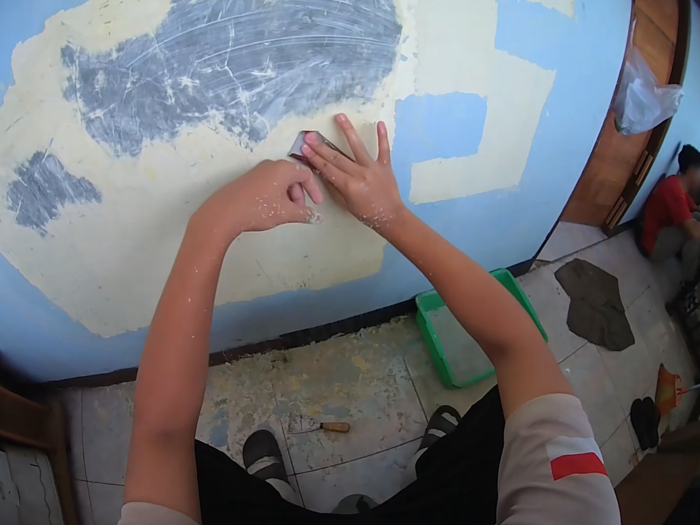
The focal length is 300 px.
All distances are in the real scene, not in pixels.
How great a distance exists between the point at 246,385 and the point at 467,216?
78.5cm

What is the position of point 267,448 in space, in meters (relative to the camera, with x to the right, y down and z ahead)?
(-0.215, 0.499, 0.660)

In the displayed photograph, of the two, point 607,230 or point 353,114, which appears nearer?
point 353,114

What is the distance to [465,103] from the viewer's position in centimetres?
41.7

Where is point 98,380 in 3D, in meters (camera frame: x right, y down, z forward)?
(-0.905, 0.426, 0.714)

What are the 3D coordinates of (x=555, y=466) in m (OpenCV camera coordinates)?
(0.166, 0.155, 0.147)

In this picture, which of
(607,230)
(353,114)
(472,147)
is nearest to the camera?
(353,114)

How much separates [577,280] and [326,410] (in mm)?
1252

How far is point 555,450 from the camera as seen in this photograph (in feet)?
0.524

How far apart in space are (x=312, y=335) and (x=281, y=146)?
2.029 feet

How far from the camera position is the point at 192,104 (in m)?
0.293

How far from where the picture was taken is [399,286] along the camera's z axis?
80.2 centimetres

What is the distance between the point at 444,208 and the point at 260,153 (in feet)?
1.318

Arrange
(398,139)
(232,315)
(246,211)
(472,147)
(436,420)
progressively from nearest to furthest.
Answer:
(246,211) < (398,139) < (472,147) < (232,315) < (436,420)

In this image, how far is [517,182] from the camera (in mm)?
623

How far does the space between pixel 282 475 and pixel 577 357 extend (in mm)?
1103

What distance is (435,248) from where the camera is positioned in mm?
386

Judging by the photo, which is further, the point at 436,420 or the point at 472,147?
the point at 436,420

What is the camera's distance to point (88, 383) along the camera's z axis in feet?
2.364

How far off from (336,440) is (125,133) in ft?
2.792

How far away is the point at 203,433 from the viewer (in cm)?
70.1

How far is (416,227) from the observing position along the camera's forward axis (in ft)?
1.346

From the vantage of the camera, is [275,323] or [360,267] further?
[275,323]
